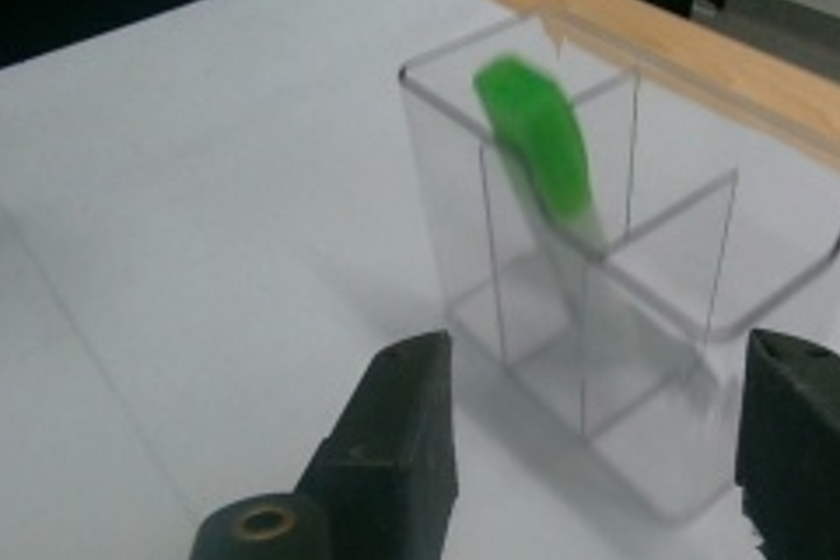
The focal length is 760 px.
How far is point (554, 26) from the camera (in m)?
0.246
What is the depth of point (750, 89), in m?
0.433
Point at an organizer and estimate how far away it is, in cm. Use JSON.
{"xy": [610, 306], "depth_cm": 19.2}
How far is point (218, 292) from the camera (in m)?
0.311
